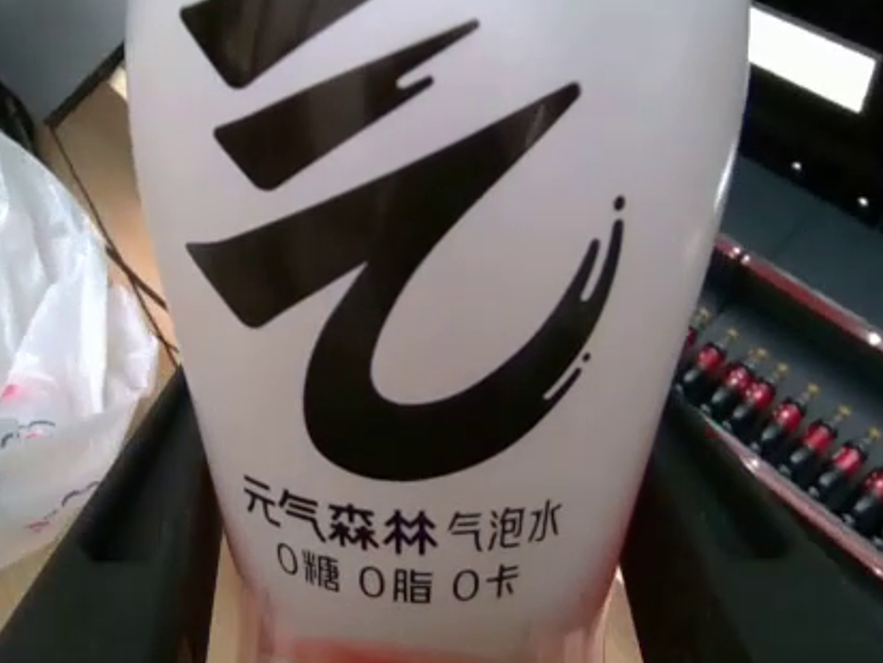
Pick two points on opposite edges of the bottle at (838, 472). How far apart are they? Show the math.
Real size ≈ 21.8 cm
Opposite edges: (819, 499), (872, 428)
Size in pixels = √((872 - 819)² + (499 - 428)²) = 89 px
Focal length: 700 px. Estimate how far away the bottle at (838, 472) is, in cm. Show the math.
Distance from the camera = focal length · real size / size in pixels = 700 · 21.8 / 89 = 171.5 cm
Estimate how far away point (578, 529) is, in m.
0.080
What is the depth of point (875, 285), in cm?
181.1
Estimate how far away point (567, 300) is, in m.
0.064
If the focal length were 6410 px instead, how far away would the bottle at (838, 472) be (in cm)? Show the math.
Distance from the camera = focal length · real size / size in pixels = 6410 · 21.8 / 89 = 1570.1 cm
